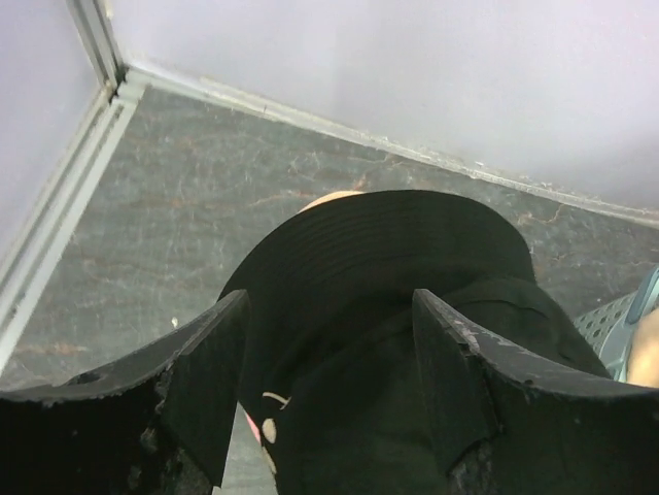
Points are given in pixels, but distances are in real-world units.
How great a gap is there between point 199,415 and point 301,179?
0.497 meters

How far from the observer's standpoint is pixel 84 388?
6.8 cm

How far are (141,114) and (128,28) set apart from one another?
11.5 centimetres

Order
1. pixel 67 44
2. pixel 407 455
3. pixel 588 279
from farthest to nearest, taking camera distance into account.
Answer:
1. pixel 588 279
2. pixel 67 44
3. pixel 407 455

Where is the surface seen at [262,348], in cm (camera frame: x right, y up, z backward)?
(-4.3, -5.9, -23.3)

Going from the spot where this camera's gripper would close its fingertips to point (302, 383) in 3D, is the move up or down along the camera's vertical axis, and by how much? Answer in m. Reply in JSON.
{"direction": "down", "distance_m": 0.048}

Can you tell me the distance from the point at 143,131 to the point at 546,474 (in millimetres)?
606

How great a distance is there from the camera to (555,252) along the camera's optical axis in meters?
0.620

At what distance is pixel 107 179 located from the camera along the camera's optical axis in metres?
0.513

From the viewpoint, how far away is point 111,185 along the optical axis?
0.512 metres

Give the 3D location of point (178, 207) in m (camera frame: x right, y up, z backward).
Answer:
(-0.203, 0.050, -0.519)

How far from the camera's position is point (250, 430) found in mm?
435

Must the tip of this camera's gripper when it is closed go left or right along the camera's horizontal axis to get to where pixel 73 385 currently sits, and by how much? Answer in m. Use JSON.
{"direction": "left", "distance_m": 0.044}

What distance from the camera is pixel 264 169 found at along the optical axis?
567 mm

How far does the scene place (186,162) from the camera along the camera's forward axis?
0.546 metres

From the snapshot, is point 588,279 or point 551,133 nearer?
point 551,133

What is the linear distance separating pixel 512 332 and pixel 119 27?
625mm

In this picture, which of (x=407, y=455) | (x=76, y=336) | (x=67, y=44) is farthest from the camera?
(x=67, y=44)

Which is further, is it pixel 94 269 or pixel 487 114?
pixel 487 114

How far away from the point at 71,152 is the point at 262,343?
0.467 metres

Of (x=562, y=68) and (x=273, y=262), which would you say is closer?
(x=273, y=262)

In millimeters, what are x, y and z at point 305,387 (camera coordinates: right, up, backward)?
(-15, -69, -196)

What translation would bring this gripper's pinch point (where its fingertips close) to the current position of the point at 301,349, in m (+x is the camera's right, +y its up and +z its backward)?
(-0.016, -0.036, -0.068)

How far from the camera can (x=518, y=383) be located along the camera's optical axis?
0.068 metres

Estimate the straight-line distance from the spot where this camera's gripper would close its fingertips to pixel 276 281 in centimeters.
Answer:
10.3

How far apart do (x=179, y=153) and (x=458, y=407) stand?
541mm

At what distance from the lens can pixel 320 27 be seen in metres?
0.479
